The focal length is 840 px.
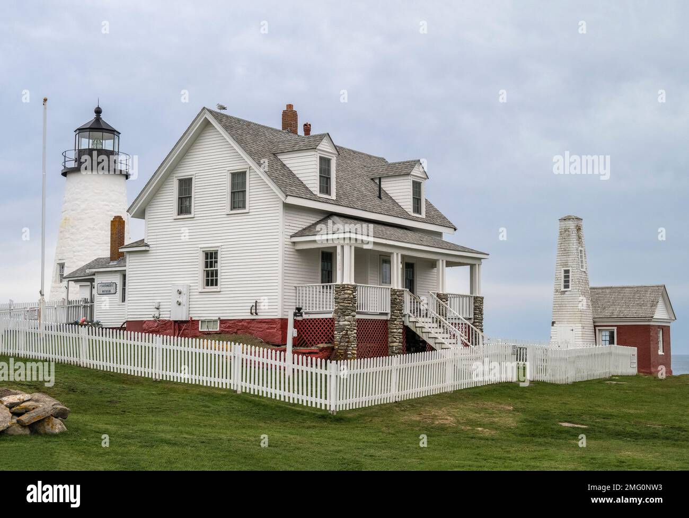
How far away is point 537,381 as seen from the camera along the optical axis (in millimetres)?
29812

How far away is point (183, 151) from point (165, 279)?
4989 mm

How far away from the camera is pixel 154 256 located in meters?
33.1

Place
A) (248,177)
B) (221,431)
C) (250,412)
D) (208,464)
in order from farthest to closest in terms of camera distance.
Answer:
(248,177) → (250,412) → (221,431) → (208,464)

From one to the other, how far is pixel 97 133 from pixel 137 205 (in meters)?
14.8

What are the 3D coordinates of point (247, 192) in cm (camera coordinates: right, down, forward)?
(-350, -240, 3044)

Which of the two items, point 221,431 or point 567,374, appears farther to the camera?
point 567,374

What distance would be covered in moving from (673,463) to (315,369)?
29.2 ft

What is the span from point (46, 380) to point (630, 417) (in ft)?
51.6

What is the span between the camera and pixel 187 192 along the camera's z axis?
3234 cm

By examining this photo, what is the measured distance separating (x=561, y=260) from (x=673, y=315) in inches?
423

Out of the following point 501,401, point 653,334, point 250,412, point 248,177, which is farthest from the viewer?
point 653,334

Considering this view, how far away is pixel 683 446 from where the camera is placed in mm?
18219

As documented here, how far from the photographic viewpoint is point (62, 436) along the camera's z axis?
1466cm

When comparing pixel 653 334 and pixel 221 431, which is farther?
pixel 653 334

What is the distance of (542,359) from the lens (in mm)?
30266

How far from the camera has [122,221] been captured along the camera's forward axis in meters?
41.1

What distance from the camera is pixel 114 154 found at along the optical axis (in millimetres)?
46188

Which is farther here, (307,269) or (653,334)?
(653,334)

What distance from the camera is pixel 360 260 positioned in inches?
1303

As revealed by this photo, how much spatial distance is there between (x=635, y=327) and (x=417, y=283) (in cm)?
1721

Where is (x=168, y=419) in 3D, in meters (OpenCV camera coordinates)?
(-3.83, 3.49, 18.25)

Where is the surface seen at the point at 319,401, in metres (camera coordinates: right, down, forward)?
(-0.61, 3.53, 20.83)
